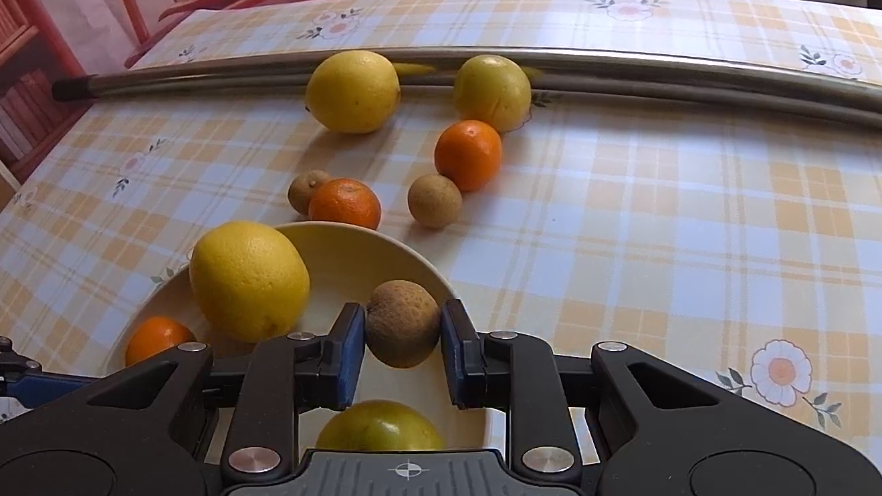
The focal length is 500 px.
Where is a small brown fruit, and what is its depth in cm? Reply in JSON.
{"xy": [400, 309], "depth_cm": 13.4}
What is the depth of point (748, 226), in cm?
20.3
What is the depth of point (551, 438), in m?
0.061
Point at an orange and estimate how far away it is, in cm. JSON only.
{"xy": [467, 153], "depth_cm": 25.4}
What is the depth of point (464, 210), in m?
0.264
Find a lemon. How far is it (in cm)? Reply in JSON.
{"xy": [249, 273], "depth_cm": 20.4}
